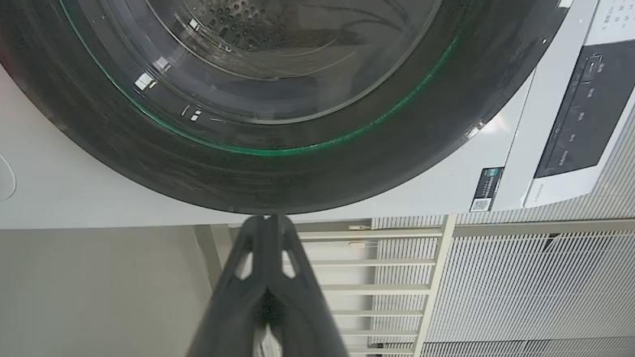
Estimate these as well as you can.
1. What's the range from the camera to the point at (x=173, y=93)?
It's roughly 39.7 cm from the lens.
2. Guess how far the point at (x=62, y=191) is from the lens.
The point at (x=62, y=191) sits about 42.2 cm away.
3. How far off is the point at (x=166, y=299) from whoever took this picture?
I'd estimate 124.9 cm.
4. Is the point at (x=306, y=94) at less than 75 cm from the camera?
yes
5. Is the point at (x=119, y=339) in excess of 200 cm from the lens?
no
